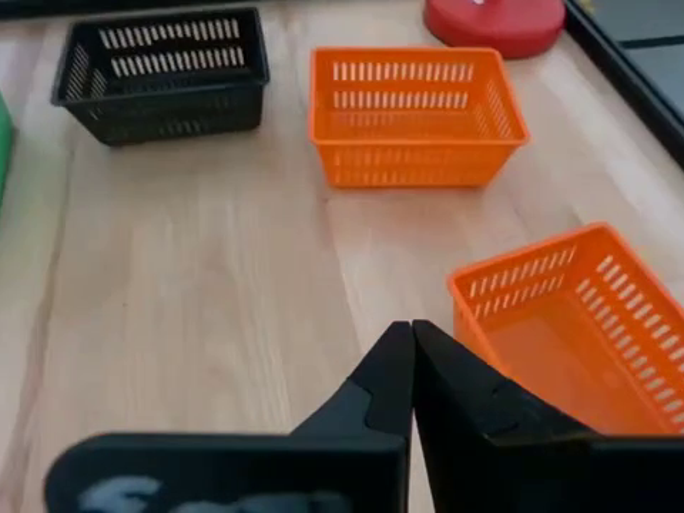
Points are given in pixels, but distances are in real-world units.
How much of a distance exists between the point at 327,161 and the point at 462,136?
132 millimetres

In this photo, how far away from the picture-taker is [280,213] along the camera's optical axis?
1.119 ft

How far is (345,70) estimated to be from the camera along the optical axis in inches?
14.64

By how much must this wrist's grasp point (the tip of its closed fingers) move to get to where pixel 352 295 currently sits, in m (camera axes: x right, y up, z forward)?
(-0.009, -0.006, 0.194)

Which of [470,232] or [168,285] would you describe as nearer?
[168,285]

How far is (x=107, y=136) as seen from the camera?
1.194 ft

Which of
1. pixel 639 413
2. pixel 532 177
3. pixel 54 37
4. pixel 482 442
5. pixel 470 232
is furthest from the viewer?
pixel 54 37

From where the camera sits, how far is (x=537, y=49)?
0.449 m

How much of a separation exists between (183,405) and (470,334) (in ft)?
0.537

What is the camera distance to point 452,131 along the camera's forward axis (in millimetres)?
388

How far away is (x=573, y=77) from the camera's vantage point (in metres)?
0.436

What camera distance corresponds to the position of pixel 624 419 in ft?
0.829

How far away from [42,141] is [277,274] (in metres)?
0.236

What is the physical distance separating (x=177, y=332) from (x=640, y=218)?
339 mm

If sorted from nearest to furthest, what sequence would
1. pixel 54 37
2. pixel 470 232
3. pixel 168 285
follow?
pixel 168 285 < pixel 470 232 < pixel 54 37

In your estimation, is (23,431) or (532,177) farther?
(532,177)

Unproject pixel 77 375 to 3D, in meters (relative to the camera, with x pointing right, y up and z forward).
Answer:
(-0.153, -0.069, 0.273)

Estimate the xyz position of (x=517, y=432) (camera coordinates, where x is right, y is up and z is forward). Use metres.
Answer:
(0.022, -0.022, 0.056)

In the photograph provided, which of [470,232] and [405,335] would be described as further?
[470,232]

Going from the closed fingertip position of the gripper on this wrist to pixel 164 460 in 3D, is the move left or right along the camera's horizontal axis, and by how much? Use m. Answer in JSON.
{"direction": "left", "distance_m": 0.030}

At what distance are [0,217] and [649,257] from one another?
46.4cm

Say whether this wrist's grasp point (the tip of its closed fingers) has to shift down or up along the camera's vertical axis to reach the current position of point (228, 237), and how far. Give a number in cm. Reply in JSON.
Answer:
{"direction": "up", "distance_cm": 3.3}

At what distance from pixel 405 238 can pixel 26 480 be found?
25.7cm

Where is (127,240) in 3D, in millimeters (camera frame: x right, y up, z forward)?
(-148, 11, 327)

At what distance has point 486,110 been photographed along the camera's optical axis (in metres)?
0.368

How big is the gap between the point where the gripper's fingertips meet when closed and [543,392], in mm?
194

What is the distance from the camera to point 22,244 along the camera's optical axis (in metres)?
0.326
